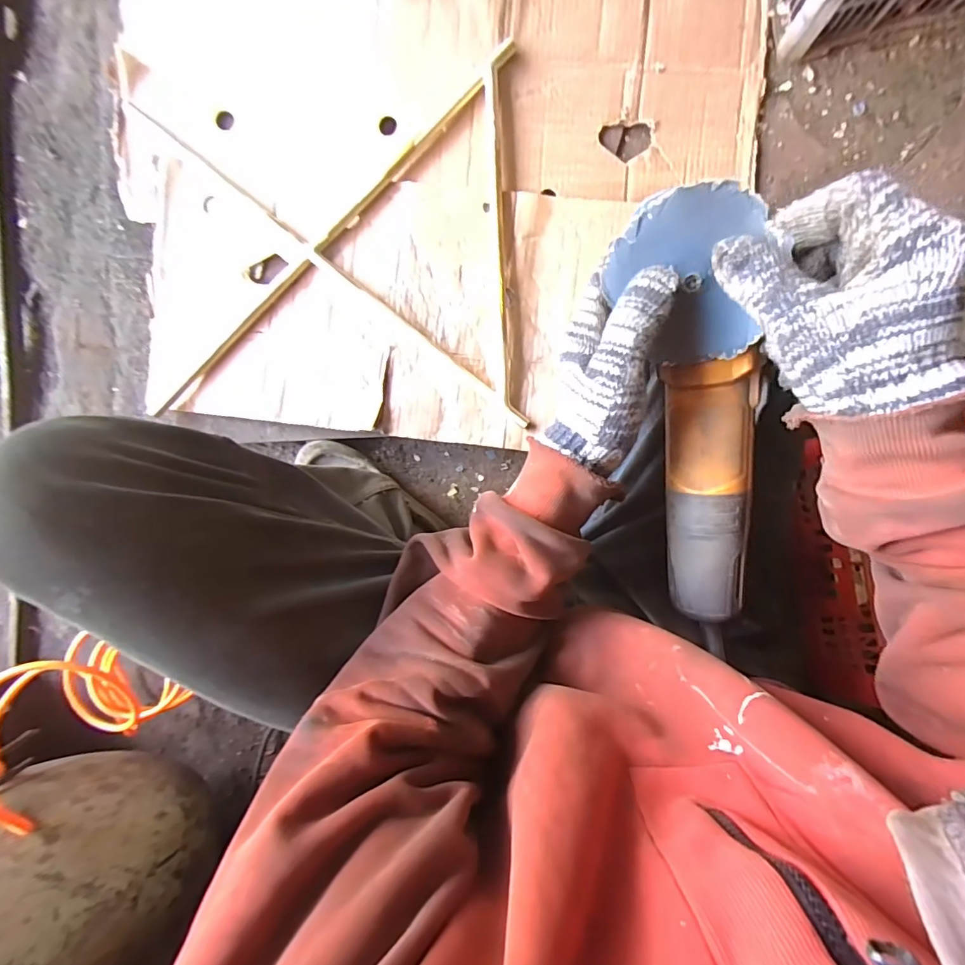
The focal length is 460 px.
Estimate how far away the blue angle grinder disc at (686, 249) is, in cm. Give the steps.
Edges: (685, 185), (685, 364)
True size ≈ 10.9 cm
Size in the image = 364 - 185 = 179 px
Depth = focal length · true size / size in the image = 460 · 10.9 / 179 = 28.0 cm
